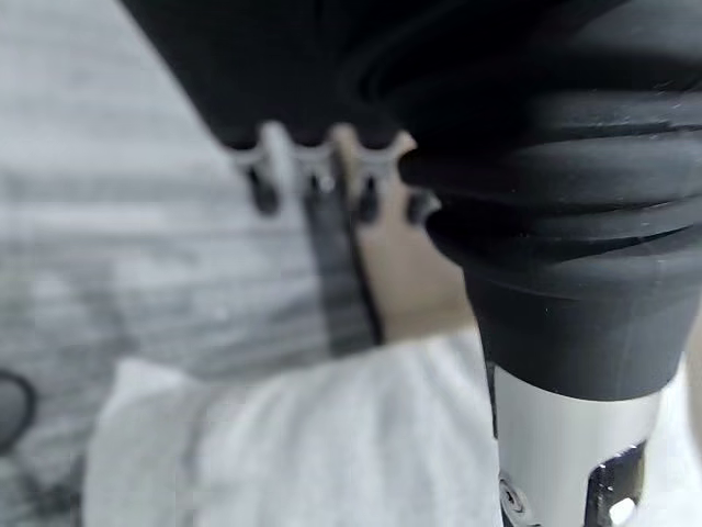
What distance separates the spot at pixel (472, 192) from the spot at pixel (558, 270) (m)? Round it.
Best guess: 0.02 m.

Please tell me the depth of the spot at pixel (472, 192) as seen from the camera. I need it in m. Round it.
It's 0.06 m away.

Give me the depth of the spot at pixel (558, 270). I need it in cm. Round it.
It's 6 cm away.

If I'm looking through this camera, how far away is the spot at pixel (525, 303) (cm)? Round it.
7 cm, roughly.

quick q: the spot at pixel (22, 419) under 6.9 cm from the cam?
No.

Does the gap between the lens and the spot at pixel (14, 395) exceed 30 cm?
No.

